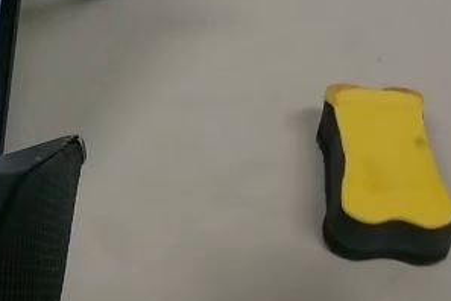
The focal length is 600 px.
(1) Estimate depth: the yellow eraser. Answer in cm. Answer in a sentence.
Solution: It's 18.7 centimetres away.
(2) What width must the gripper clear to close on the yellow eraser? Answer in cm. Answer in a sentence.
Solution: I'd say 3.7 centimetres.
